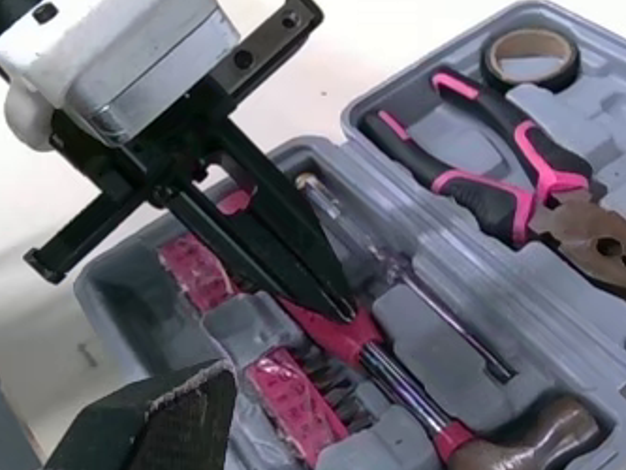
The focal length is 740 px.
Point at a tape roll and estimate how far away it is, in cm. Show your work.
Position in the image: (542, 57)
Edge pixels: (482, 59), (579, 59)
Apparent size = 579 - 482 = 97 px
Real size ~ 4.4 cm
Distance from the camera = focal length * real size / apparent size = 740 * 4.4 / 97 = 33.6 cm
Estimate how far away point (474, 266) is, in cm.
26.8
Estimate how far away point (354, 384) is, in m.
0.25
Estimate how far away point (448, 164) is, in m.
0.31
